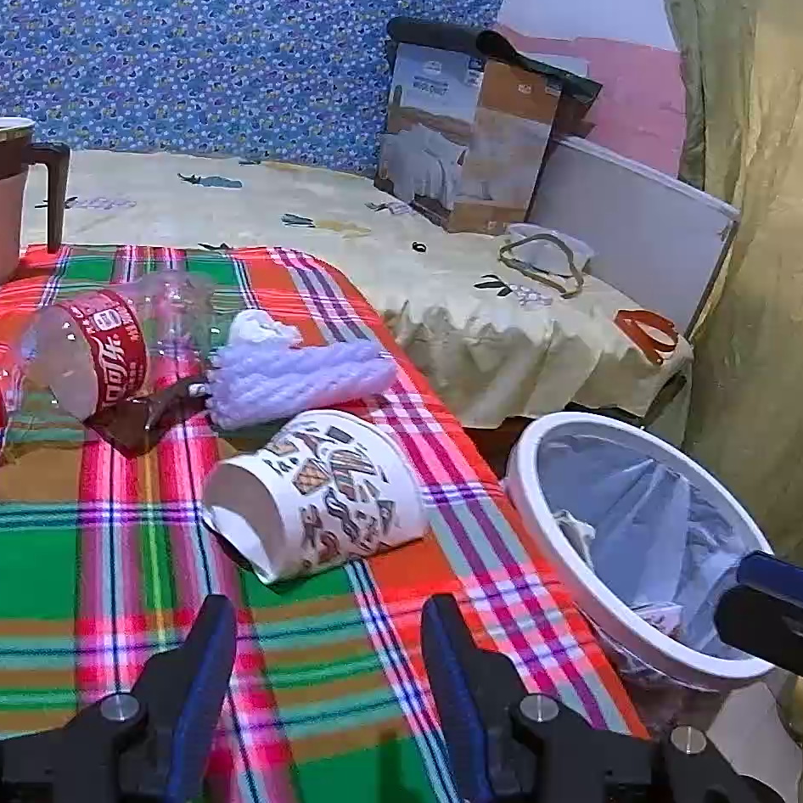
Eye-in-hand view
Query: Does the paper cup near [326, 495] come in wider than 7.6 cm?
1: Yes
2: No
Result: 2
Query: Direction check: does moving the paper cup to the white bin near [675, 682] mean going left or right in the image?
1: right
2: left
Result: 1
Query: Taking the paper cup as the fixed target, in which direction, right or left, must the trash bin near [599, 491] travel within the frame?
1: left
2: right
Result: 1
Query: In the image, going from the white bin near [675, 682] to the paper cup, is the direction up or down?
1: down
2: up
Result: 2
